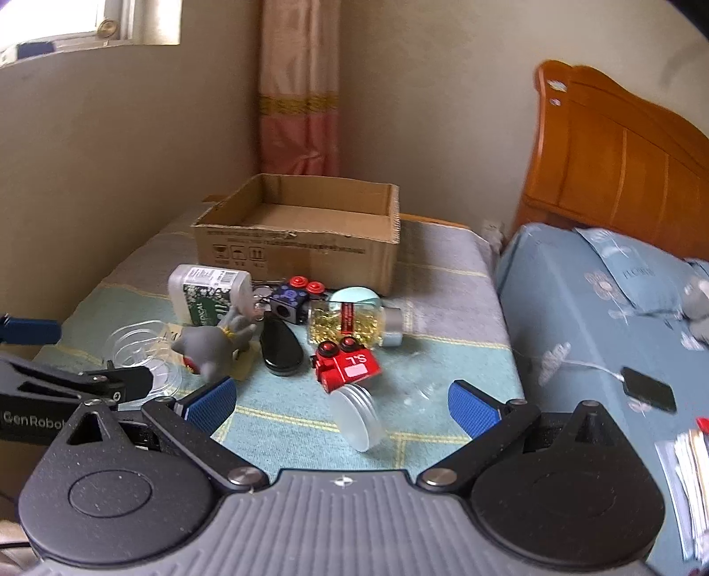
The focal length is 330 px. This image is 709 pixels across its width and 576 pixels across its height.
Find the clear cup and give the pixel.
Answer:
(361,417)

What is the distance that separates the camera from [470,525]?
4.3 cm

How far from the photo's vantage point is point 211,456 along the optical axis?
2.44 inches

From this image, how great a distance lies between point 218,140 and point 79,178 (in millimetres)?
438

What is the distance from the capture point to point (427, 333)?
0.362 metres

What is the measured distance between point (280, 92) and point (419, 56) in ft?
1.771

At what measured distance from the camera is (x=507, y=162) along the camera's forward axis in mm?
1052

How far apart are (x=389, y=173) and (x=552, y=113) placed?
2.175 feet

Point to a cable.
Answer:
(595, 366)

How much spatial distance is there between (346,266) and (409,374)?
144mm

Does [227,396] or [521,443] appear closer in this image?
[521,443]

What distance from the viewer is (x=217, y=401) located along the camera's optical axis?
112 millimetres

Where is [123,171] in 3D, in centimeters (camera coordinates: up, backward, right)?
(23.0, -44.7, -38.1)

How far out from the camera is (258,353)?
32.3 centimetres

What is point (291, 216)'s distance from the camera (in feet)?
1.809

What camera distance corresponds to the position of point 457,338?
35.8 cm

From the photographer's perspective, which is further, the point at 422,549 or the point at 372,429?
the point at 372,429

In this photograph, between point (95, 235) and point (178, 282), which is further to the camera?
point (95, 235)

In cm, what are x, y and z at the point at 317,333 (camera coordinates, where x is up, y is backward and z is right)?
(-2.9, -32.5, -2.5)
